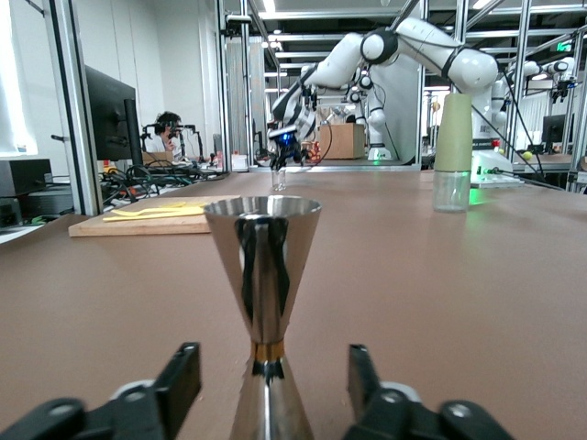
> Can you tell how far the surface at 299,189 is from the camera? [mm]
1157 mm
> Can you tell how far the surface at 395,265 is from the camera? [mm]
409 mm
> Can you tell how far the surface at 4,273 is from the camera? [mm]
401 mm
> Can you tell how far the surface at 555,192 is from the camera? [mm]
970 mm
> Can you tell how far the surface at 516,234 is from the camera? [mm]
537 mm
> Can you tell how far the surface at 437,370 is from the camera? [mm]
215 mm
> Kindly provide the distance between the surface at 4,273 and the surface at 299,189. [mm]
847 mm
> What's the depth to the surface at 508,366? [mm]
218 mm
